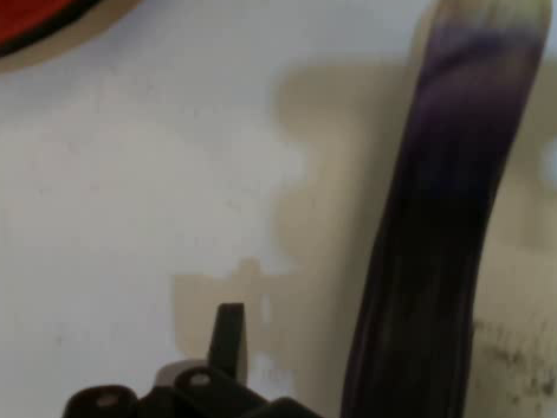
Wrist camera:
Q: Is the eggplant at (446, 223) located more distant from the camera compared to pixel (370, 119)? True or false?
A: False.
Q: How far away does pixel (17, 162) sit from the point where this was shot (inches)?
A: 10.7 inches.
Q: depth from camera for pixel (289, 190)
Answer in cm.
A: 24.5 centimetres.
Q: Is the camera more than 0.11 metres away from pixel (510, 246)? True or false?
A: True.
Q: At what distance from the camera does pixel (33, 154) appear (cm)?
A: 26.8 centimetres.
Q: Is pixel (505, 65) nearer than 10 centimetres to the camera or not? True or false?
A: False.
